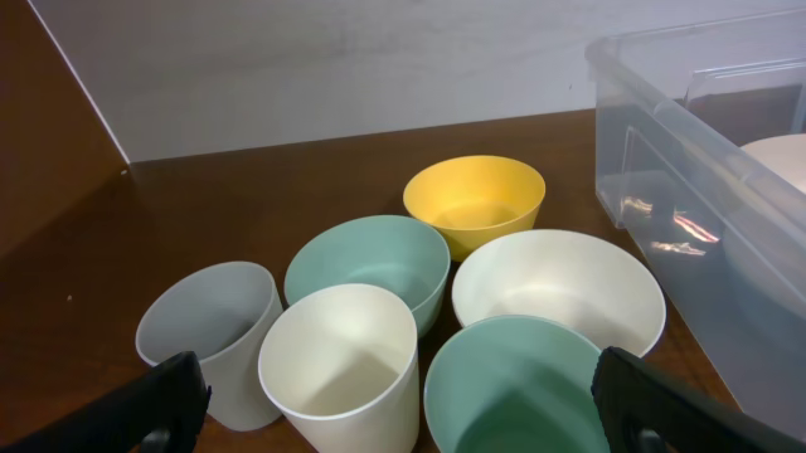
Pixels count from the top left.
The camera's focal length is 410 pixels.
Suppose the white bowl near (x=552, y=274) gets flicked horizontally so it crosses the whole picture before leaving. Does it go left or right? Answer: left
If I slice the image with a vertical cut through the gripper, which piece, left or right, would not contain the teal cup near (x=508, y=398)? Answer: left
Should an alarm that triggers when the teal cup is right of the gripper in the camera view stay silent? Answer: no
